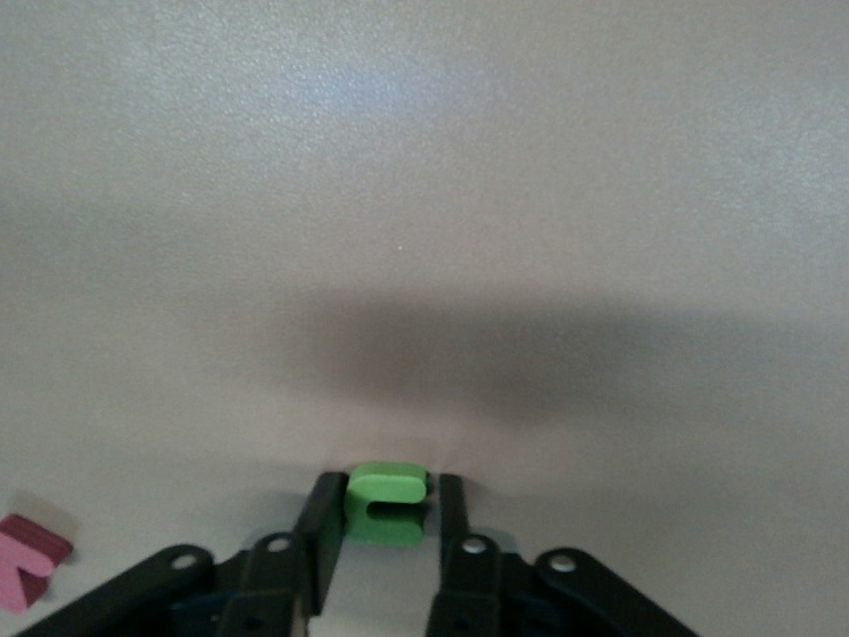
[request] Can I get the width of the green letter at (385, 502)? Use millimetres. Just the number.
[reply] 25
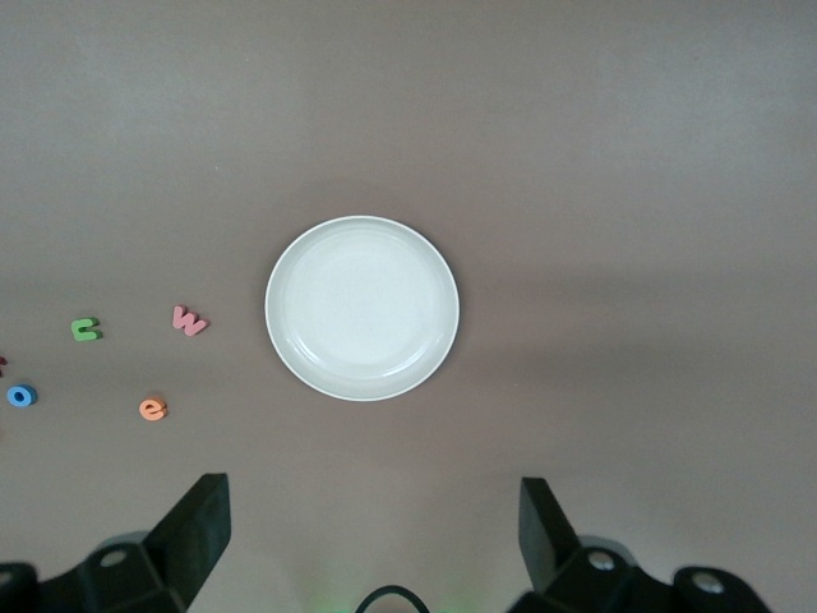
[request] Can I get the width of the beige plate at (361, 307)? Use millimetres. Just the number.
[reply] 199
